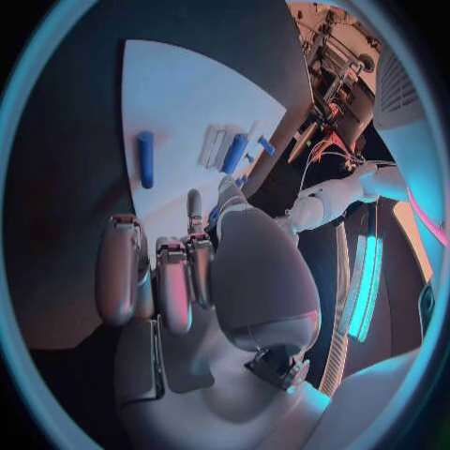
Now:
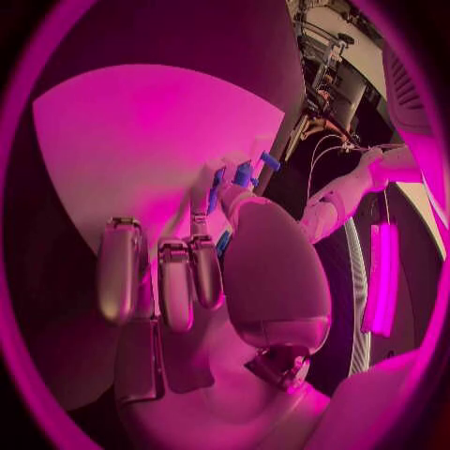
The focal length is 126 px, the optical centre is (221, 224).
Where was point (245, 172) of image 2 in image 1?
[241, 140]
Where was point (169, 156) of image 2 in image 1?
[190, 108]
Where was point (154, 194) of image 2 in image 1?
[174, 131]
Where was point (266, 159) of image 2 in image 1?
[265, 145]
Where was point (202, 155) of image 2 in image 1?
[211, 117]
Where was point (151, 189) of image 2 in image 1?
[174, 127]
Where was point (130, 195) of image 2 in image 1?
[161, 124]
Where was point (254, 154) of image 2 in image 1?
[253, 134]
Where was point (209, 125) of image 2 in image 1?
[219, 97]
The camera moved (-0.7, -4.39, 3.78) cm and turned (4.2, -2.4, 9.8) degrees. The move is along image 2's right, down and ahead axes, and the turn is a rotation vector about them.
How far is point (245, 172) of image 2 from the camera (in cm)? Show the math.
In image 1: (241, 140)
Lens distortion: too large to triangulate
Depth ≈ 14.2 cm
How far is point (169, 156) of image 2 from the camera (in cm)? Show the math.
In image 1: (190, 108)
Lens distortion: too large to triangulate
Depth ≈ 7.8 cm
